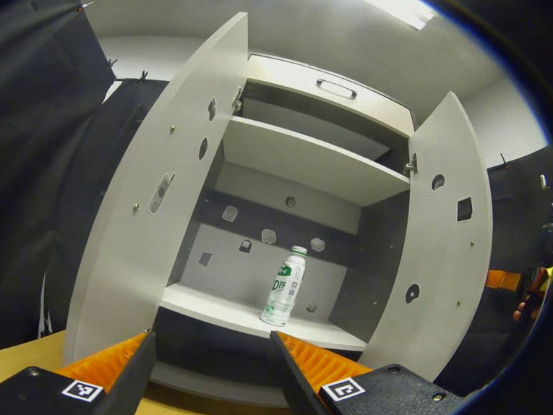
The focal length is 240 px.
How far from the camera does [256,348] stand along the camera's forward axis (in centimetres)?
56.3

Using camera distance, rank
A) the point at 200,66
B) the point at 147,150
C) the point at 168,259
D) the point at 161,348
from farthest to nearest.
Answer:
the point at 161,348 → the point at 168,259 → the point at 200,66 → the point at 147,150

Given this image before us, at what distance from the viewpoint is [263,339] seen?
0.575 m

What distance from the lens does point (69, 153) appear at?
25.59 inches

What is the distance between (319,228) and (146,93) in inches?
42.44

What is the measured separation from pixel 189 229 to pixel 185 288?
0.610ft

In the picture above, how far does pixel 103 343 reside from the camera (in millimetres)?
143

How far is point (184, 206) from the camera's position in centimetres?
33.2

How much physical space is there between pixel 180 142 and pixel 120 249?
5.85 inches

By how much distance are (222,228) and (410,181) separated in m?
0.555

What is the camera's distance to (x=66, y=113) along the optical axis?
22.04 inches

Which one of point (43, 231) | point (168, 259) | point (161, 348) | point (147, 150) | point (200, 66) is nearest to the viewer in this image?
point (147, 150)

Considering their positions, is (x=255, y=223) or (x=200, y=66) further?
(x=255, y=223)

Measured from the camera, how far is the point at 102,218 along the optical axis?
13.3 cm

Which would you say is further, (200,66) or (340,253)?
(340,253)

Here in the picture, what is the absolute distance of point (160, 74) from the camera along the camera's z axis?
109.4 cm

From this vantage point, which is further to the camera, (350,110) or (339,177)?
(339,177)

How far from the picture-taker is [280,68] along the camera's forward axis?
53.8 centimetres

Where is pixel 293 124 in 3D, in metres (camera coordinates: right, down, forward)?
(0.066, -0.287, 0.675)

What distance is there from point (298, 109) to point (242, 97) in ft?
0.519

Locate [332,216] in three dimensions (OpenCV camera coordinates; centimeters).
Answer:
(18.9, 3.1, 75.4)

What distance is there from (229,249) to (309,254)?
0.247 m

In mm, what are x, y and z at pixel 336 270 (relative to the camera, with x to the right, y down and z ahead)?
(204, 221, 714)
